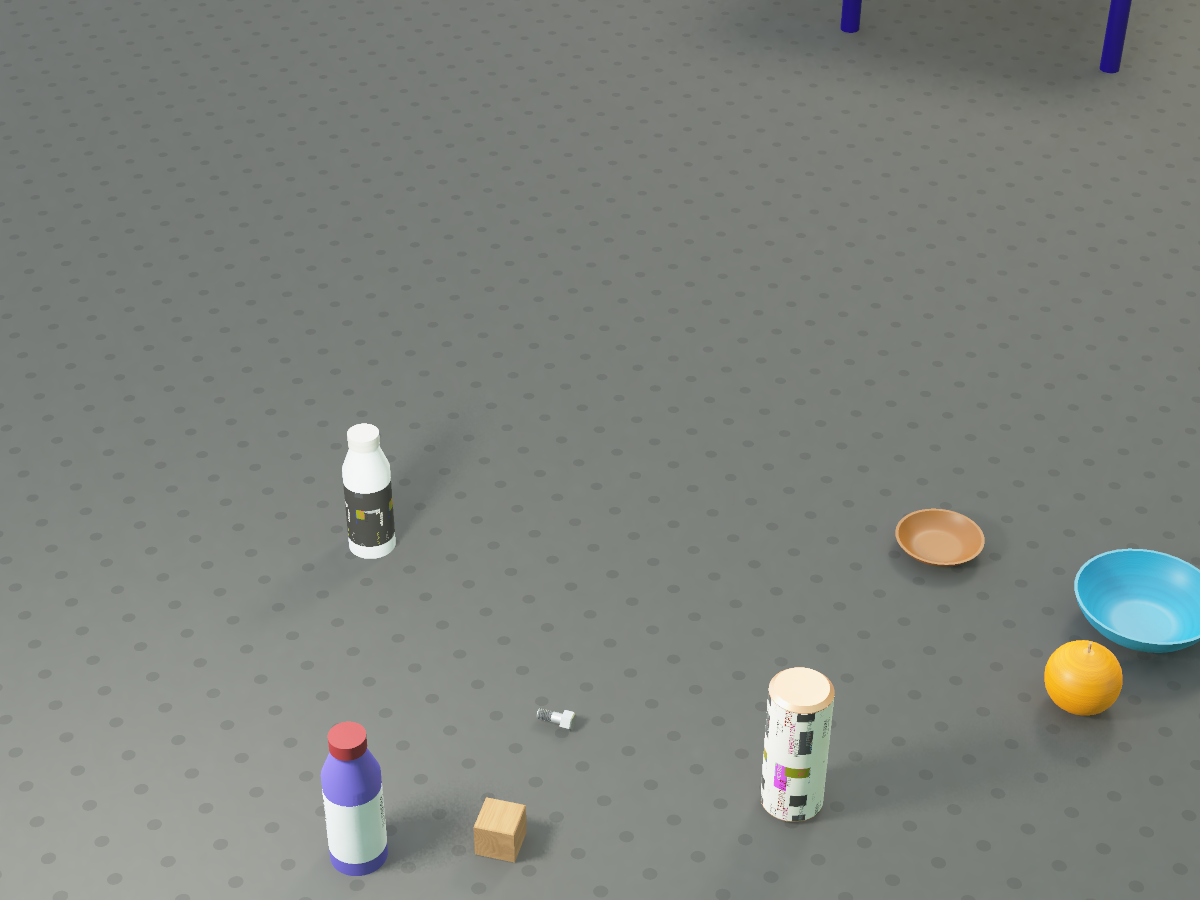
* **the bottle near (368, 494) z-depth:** 1.9 meters
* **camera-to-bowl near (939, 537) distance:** 1.9 meters
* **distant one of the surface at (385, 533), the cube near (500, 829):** The surface at (385, 533)
